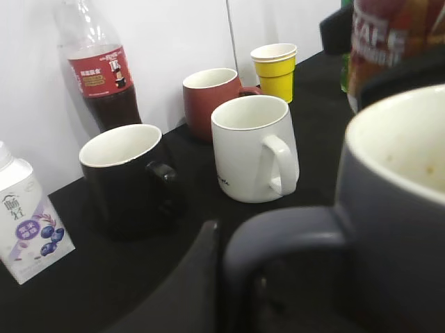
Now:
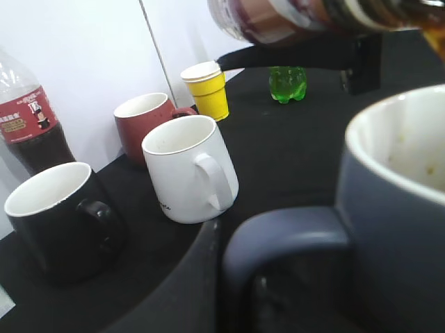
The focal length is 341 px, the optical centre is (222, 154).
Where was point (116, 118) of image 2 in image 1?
[184, 88]
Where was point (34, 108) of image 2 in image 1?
[114, 66]
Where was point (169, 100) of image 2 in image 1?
[237, 77]
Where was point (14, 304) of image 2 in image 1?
[74, 248]
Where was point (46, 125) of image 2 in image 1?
[122, 84]
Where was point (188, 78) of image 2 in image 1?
[258, 57]
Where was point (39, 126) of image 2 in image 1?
[116, 85]
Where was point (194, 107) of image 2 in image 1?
[259, 87]
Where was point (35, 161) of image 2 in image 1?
[106, 118]
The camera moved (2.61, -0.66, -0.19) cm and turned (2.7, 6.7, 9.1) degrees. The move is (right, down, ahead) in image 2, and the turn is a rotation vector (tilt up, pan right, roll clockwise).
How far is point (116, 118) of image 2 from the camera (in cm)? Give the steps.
Same point in image 1: (184, 88)
Lens distortion: small
Without the rotation = (184, 88) rotated by (-2.7, -6.7, -9.1) degrees = (135, 113)
Disparity in x = 135 - 116 = 19 px
Pixels from centre = 135 - 222 = -87 px
Depth = (focal length · move right - pixels from centre · move ahead) / disparity = (341 · 2.61 - (-87) · (-0.19)) / 19 = (890.01 - 16.53) / 19 = 873.48 / 19 = 46.0 cm
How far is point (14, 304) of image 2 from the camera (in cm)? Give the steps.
Same point in image 1: (74, 248)
Lens distortion: small
Without the rotation = (74, 248) rotated by (-2.7, -6.7, -9.1) degrees = (41, 299)
Disparity in x = 41 - 14 = 27 px
Pixels from centre = 41 - 222 = -181 px
Depth = (focal length · move right - pixels from centre · move ahead) / disparity = (341 · 2.61 - (-181) · (-0.19)) / 27 = (890.01 - 34.39) / 27 = 855.62 / 27 = 31.7 cm
